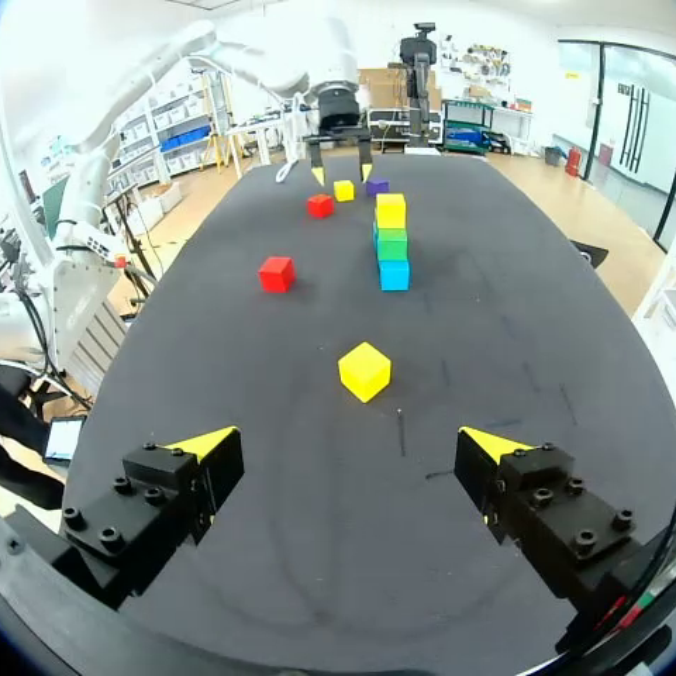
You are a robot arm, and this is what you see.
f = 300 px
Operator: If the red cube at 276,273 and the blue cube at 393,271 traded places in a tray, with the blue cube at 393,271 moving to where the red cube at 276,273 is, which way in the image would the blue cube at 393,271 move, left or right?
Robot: left
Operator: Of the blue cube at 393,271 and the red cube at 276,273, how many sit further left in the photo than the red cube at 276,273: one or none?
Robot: none
